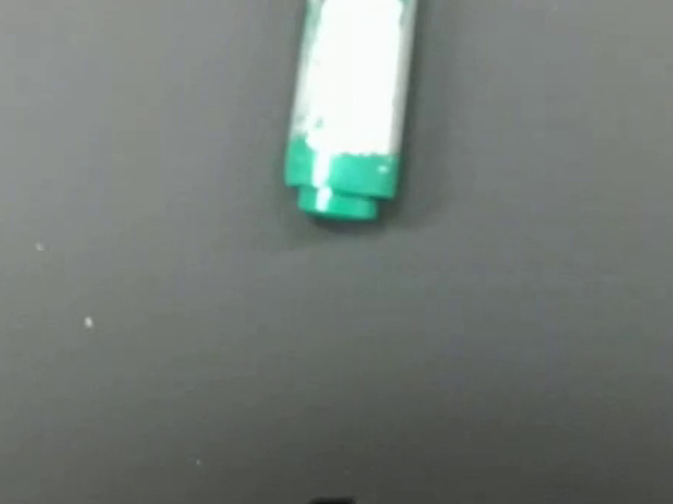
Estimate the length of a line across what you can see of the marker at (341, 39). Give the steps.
Physical span ≈ 1.9 cm
Endpoints: (301, 35), (411, 47)
Span in the image = √((411 - 301)² + (47 - 35)²) = 111 px
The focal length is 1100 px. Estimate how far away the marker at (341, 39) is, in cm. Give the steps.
Distance from the camera = focal length × physical span / span in the image = 1100 × 1.9 / 111 = 18.8 cm
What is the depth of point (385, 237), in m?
0.208
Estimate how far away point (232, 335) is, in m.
0.209
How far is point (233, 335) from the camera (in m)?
0.209
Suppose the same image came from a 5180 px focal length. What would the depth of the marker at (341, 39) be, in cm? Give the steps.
Distance from the camera = focal length × physical span / span in the image = 5180 × 1.9 / 111 = 88.7 cm
